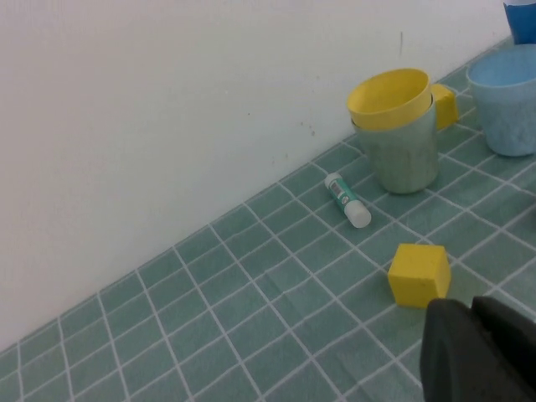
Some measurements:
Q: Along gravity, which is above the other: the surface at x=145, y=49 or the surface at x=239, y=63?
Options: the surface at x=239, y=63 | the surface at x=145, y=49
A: the surface at x=145, y=49
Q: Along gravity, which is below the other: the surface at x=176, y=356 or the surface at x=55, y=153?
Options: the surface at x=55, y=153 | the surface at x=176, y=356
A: the surface at x=176, y=356
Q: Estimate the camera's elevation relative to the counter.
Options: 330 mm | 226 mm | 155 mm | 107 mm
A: 330 mm
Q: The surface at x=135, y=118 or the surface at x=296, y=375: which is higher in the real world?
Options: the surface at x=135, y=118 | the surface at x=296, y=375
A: the surface at x=135, y=118
